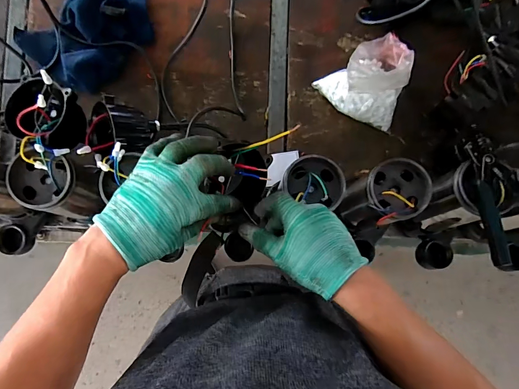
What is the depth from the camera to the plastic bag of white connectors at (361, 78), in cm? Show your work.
Opposite edges: (405, 43), (339, 112)
True size across the view ≈ 17.9 cm
Size in the image = √((405 - 339)² + (112 - 43)²) = 95 px
Focal length ≈ 330 px
Depth = focal length · true size / size in the image = 330 · 17.9 / 95 = 62.2 cm
